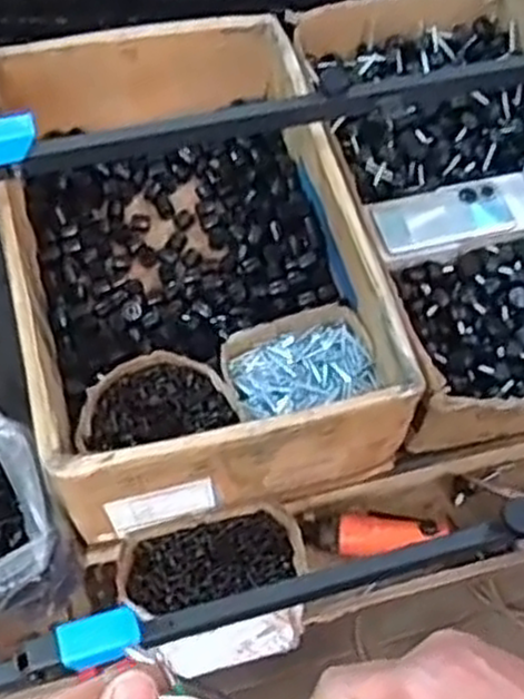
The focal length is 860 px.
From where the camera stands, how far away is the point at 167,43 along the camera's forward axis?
104.2 cm

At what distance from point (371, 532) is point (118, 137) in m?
0.580

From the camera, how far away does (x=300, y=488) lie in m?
0.871

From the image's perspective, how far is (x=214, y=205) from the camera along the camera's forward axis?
1076mm

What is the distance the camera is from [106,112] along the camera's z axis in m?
1.078

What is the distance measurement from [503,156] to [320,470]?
49.0cm

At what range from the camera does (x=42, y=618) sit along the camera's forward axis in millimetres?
863

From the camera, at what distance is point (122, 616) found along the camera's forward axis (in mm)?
596

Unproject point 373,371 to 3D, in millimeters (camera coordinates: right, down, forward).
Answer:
(116, 23, 890)

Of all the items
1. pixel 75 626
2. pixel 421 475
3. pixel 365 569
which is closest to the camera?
pixel 75 626

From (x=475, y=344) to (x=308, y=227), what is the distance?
0.789 feet

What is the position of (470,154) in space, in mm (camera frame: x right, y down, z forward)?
(265, -248, 1097)

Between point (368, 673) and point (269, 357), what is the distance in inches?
21.70

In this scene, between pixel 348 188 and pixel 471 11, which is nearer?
pixel 348 188

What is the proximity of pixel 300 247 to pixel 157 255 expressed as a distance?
0.579 feet

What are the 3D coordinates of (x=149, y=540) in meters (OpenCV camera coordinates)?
(-0.111, 0.189, 0.848)

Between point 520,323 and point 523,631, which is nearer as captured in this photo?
point 520,323

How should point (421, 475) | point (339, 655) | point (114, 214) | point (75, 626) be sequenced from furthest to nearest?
point (339, 655) → point (114, 214) → point (421, 475) → point (75, 626)

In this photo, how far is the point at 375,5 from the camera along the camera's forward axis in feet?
3.805

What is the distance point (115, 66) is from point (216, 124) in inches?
5.91

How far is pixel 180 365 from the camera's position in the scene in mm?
890

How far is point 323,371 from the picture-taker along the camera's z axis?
90.1 centimetres
